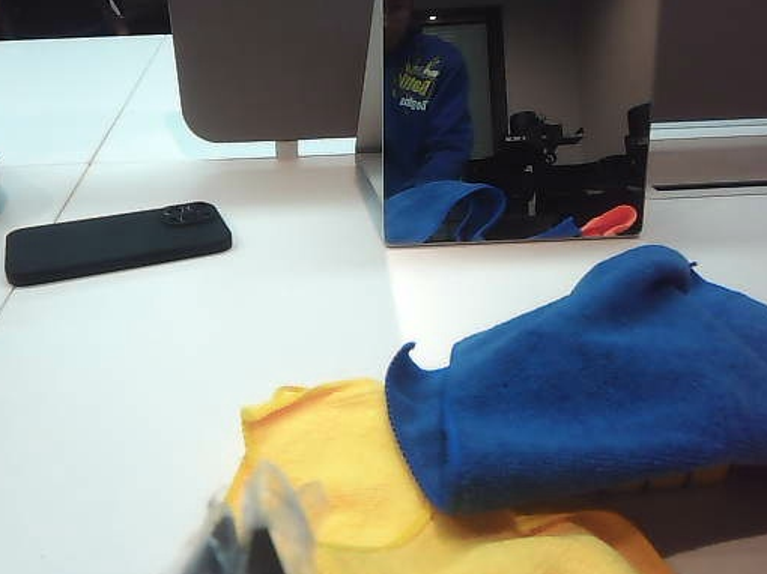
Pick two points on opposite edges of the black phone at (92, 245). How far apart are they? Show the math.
Actual size ≈ 16.1 cm
Opposite edges: (6, 260), (225, 223)
Apparent size = √((225 − 6)² + (260 − 223)²) = 222 px
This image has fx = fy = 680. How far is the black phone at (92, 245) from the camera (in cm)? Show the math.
Depth = focal length × actual size / apparent size = 680 × 16.1 / 222 = 49.3 cm
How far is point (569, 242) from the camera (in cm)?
51.9
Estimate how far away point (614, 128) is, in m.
0.509
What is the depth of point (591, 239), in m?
0.523
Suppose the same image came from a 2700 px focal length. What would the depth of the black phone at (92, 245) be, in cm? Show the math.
Depth = focal length × actual size / apparent size = 2700 × 16.1 / 222 = 195.8 cm
